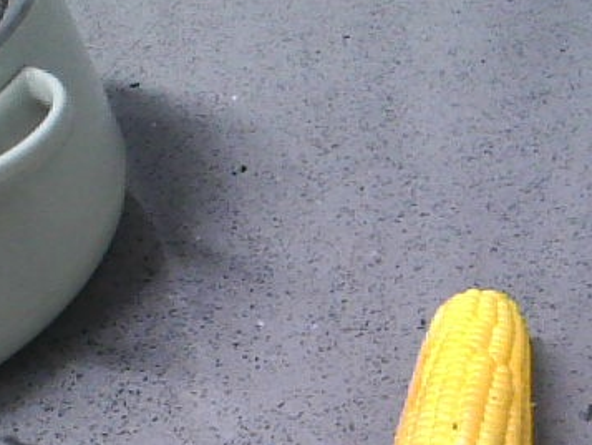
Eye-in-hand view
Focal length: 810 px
Where along the depth axis is the point at (242,296), counting from the camera? Measure in cm. A rough figure will do. Number only.
38
Give me the depth of the point at (302,244). Measure in cm. A rough figure will do. Number only.
40
Is the point at (423,7) less than 99 cm from the camera?
Yep.
